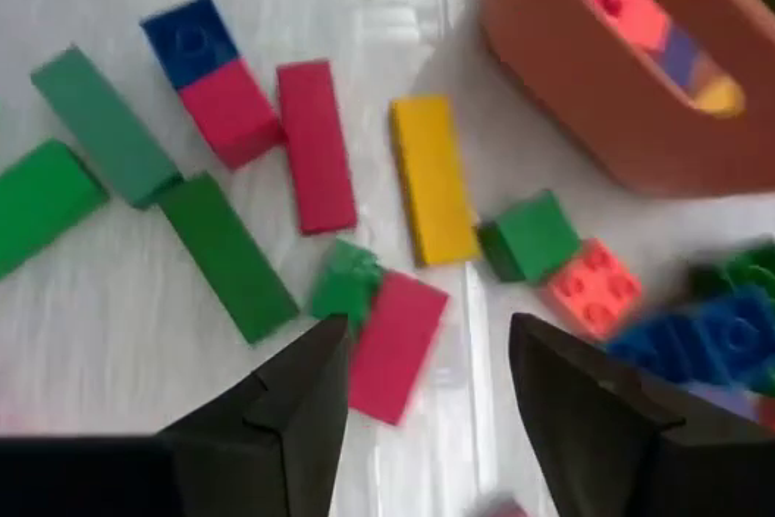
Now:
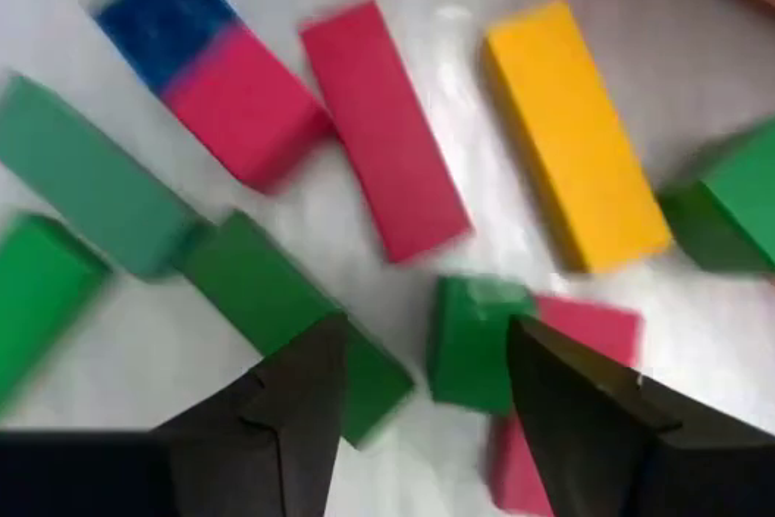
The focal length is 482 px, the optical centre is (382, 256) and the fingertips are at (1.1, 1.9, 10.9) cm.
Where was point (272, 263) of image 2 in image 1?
[224, 215]
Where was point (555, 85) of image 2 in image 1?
[427, 145]
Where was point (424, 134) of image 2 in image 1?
[339, 154]
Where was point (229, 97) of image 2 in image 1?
[221, 101]
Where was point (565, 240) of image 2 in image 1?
[415, 242]
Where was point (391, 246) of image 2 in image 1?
[304, 220]
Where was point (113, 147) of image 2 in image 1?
[131, 113]
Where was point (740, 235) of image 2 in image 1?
[511, 259]
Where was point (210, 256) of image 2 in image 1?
[182, 201]
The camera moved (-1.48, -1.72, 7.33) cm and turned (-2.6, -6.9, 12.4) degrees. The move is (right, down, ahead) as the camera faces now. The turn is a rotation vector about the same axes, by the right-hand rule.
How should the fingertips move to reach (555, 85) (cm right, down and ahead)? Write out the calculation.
In image 1: (427, 145)
Lens distortion: small
Without the rotation = (427, 145) rotated by (2.6, 6.9, -12.4) degrees = (459, 106)
Shift in x = 459 − 555 = -96 px
Pixels from centre = 459 − 382 = 77 px
Depth = (focal length × move right − pixels from centre × move ahead) / shift = (482 × (-1.48) − 77 × 7.33) / (-96) = (-713.36 − 564.41) / (-96) = -1277.77 / (-96) = 13.3 cm
Right of the camera = (x − centre x) × depth / focal length = (555 − 382) × 13.3 / 482 = 4.8 cm
Down from the camera = (y − centre y) × depth / focal length = (85 − 256) × 13.3 / 482 = -4.7 cm
From the fingertips = (right, down, depth) − fingertips = (4.8, -4.7, 13.3) − (1.1, 1.9, 10.9) = (3.7, -6.6, 2.4) cm
Between the fingers? no
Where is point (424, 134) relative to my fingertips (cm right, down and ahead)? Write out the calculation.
In image 1: (339, 154)
Lens distortion: small
Without the rotation = (339, 154) rotated by (2.6, 6.9, -12.4) degrees = (373, 137)
Shift in x = 373 − 424 = -51 px
Pixels from centre = 373 − 382 = -9 px
Depth = (focal length × move right − pixels from centre × move ahead) / shift = (482 × (-1.48) − (-9) × 7.33) / (-51) = (-713.36 − (-65.97)) / (-51) = -647.39 / (-51) = 12.7 cm
Right of the camera = (x − centre x) × depth / focal length = (424 − 382) × 12.7 / 482 = 1.1 cm
Down from the camera = (y − centre y) × depth / focal length = (134 − 256) × 12.7 / 482 = -3.2 cm
From the fingertips = (right, down, depth) − fingertips = (1.1, -3.2, 12.7) − (1.1, 1.9, 10.9) = (0.0, -5.1, 1.8) cm
Between the fingers? no
